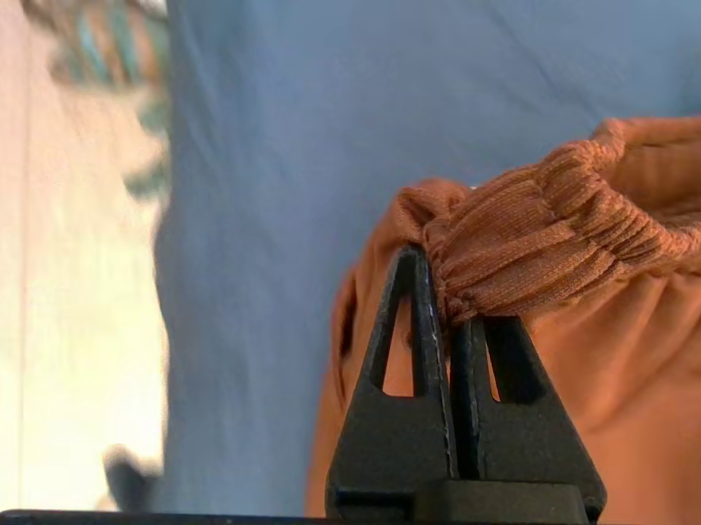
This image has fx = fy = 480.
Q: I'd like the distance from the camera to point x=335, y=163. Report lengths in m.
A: It's about 0.315 m away.
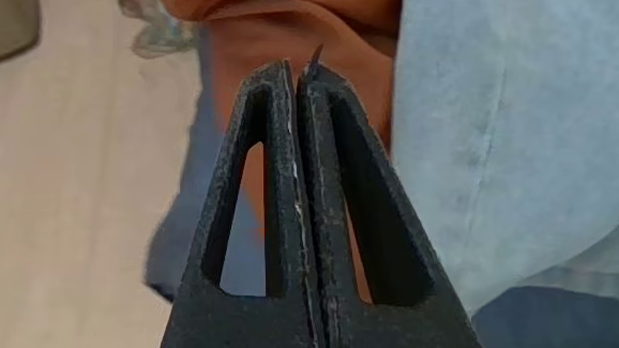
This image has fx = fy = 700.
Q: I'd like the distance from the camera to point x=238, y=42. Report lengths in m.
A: It's about 0.482 m away.
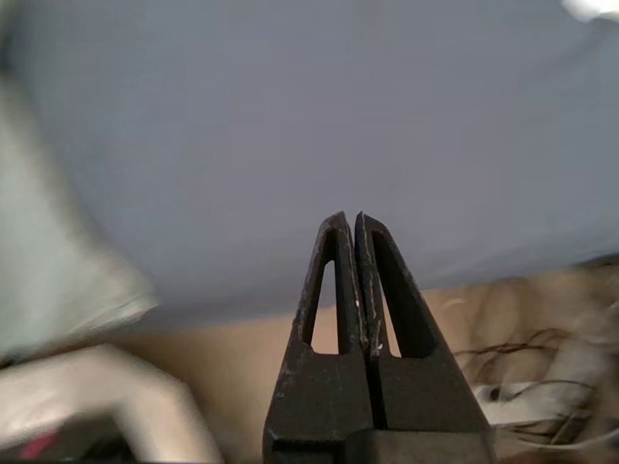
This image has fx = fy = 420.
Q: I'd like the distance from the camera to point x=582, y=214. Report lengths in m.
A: It's about 0.447 m away.
